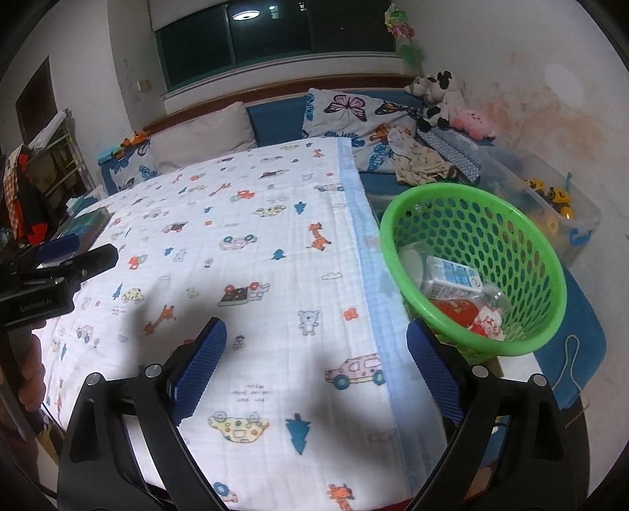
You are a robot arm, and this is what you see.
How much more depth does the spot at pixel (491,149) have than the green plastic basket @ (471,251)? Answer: 25.1 centimeters.
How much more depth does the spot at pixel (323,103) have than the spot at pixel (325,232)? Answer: 74.4 centimeters.
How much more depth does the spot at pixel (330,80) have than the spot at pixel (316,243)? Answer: 97.1 centimeters.
